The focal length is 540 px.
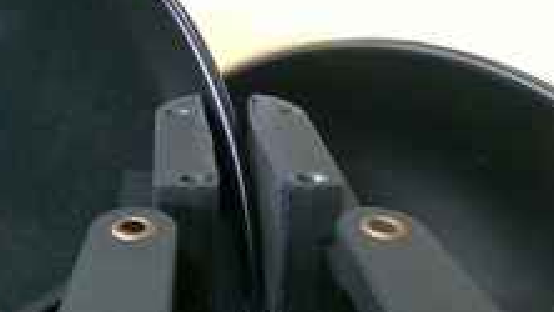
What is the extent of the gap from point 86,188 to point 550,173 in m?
0.117

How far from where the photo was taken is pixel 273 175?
0.080 metres

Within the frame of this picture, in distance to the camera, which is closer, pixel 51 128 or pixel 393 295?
pixel 393 295

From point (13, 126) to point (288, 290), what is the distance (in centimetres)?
13.5

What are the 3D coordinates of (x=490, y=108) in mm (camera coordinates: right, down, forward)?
(52, -12, 145)

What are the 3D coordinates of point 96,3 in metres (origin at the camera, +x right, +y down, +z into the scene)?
(-0.054, -0.045, 0.153)

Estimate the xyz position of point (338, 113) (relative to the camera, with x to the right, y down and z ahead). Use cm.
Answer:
(1.8, -1.3, 17.2)

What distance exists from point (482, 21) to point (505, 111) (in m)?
0.057

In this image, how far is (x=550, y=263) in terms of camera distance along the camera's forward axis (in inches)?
5.57

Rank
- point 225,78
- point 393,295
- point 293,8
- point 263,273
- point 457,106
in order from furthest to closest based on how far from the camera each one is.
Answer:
point 293,8, point 225,78, point 457,106, point 263,273, point 393,295

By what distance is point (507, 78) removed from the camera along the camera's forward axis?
14.0 cm

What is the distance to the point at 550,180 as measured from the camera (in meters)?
0.141

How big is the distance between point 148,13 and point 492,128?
91 mm

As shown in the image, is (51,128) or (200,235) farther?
(51,128)

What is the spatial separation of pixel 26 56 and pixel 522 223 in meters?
0.156

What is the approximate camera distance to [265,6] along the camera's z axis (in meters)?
0.252

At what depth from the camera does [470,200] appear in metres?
0.155

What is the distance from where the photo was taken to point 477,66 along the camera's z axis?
0.473ft

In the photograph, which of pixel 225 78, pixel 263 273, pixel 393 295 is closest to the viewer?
pixel 393 295

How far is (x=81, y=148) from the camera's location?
0.510 feet

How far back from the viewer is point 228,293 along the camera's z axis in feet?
0.284
